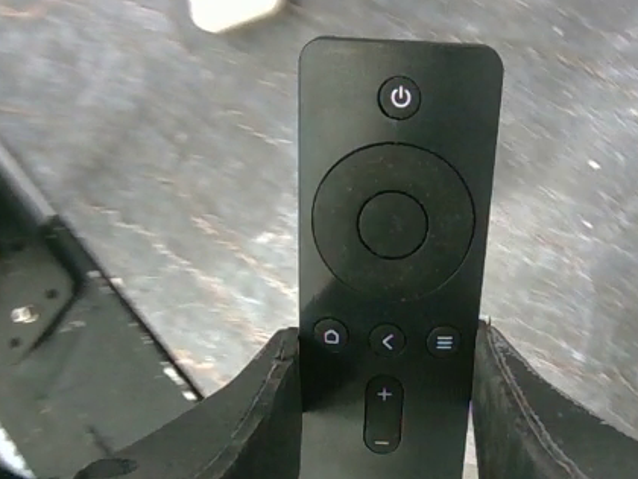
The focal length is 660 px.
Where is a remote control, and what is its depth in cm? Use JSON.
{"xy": [401, 99], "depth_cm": 11.9}
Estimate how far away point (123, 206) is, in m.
0.373
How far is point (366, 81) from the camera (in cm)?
11.9
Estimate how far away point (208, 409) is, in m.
0.096
